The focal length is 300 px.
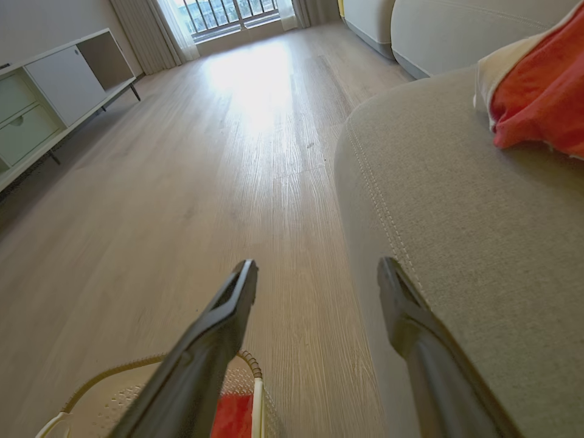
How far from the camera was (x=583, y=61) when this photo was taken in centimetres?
14.9

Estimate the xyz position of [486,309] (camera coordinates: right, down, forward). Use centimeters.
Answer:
(10.9, 5.1, 16.0)

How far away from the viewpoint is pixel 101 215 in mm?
1144

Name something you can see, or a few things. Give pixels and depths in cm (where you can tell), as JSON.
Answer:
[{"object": "white low cabinet", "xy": [16, 104], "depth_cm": 133.3}, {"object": "curtained window", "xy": [217, 12]}]

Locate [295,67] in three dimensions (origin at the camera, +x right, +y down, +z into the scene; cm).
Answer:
(2.7, -96.5, 190.9)

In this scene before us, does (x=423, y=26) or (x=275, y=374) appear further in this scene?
(x=423, y=26)

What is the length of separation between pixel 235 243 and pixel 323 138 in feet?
1.791

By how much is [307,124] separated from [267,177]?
37.0 cm

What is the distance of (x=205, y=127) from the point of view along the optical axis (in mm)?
1540

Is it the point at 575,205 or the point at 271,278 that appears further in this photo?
the point at 271,278

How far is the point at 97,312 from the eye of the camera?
776mm

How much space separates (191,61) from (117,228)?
2.510 meters

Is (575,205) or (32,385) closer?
(575,205)

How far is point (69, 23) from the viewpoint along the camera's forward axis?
2.135 m

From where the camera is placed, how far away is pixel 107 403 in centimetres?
43.6

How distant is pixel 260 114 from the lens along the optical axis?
147.2cm

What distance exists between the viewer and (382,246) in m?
0.245

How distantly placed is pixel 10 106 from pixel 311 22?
2.497 meters
